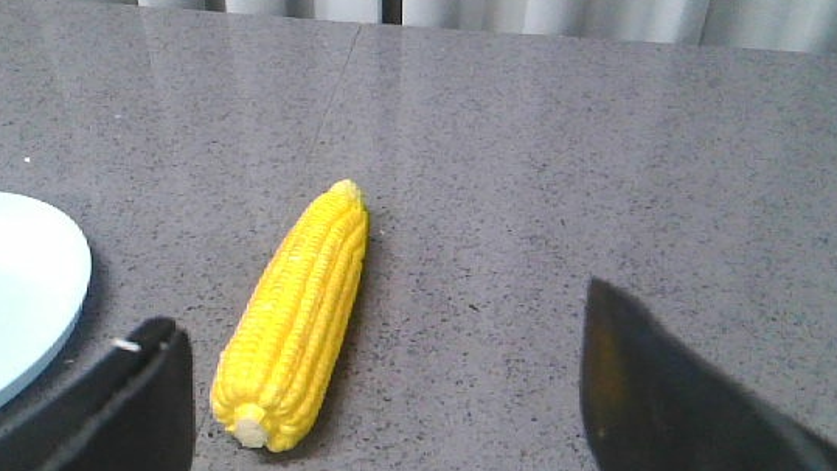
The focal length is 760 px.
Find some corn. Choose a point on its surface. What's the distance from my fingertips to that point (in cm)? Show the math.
Where the fingertips would meet: at (396, 367), depth: about 11.7 cm
Corn: at (280, 355), depth: about 33.5 cm
Ahead = object depth - fingertip depth = 33.5 - 11.7 = 21.8 cm
Right of the fingertips: about -4.5 cm
Down from the fingertips: about 5.4 cm
Straight-line distance = sqrt(ahead^2 + right^2 + down^2) = sqrt(21.8^2 + (-4.5)^2 + 5.4^2) = 22.9 cm
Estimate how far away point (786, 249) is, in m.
0.465
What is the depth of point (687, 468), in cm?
8.3
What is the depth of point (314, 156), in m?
0.543
